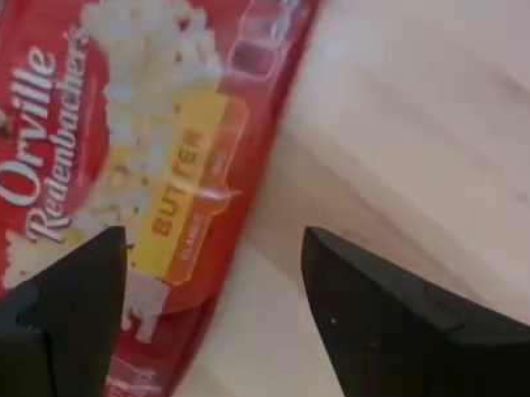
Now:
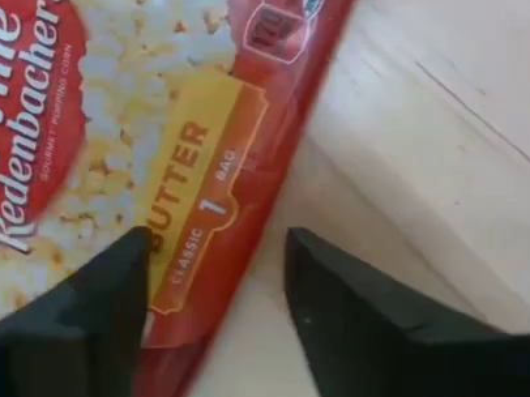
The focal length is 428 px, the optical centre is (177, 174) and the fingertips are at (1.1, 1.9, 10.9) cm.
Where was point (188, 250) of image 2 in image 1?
[192, 231]
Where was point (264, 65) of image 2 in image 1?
[244, 83]
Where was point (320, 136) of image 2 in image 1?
[294, 131]
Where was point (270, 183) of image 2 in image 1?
[254, 172]
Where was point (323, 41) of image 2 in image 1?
[288, 60]
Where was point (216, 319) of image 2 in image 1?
[216, 283]
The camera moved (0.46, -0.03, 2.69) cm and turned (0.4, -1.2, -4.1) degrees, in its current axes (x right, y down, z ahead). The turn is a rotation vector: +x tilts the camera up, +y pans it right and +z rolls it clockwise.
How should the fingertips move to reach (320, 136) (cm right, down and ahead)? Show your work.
In image 1: (294, 131)
Lens distortion: small
With the camera's turn undone = (294, 131) rotated by (-0.4, 1.2, 4.1) degrees = (306, 143)
Shift in x = 306 - 320 = -14 px
Pixels from centre = 306 - 177 = 129 px
Depth = (focal length × move right - pixels from centre × move ahead) / shift = (428 × 0.46 - 129 × 2.69) / (-14) = (196.88 - 347.01) / (-14) = -150.13 / (-14) = 10.7 cm
Right of the camera = (x - centre x) × depth / focal length = (320 - 177) × 10.7 / 428 = 3.6 cm
Down from the camera = (y - centre y) × depth / focal length = (136 - 174) × 10.7 / 428 = -0.9 cm
From the fingertips = (right, down, depth) - fingertips = (3.6, -0.9, 10.7) - (1.1, 1.9, 10.9) = (2.5, -2.8, -0.2) cm
Would closing now pinch that exact spot? no
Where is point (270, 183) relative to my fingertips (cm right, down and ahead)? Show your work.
In image 1: (254, 172)
Lens distortion: small
With the camera's turn undone = (254, 172) rotated by (-0.4, 1.2, 4.1) degrees = (263, 181)
Shift in x = 263 - 270 = -7 px, too small to triangulate
Estimated depth ≈ 9.8 cm
Right of the camera = (x - centre x) × depth / focal length = (270 - 177) × 9.8 / 428 = 2.1 cm
Down from the camera = (y - centre y) × depth / focal length = (183 - 174) × 9.8 / 428 = 0.2 cm
From the fingertips = (right, down, depth) - fingertips = (2.1, 0.2, 9.8) - (1.1, 1.9, 10.9) = (1.0, -1.7, -1.1) cm
Would closing now pinch that exact spot? no
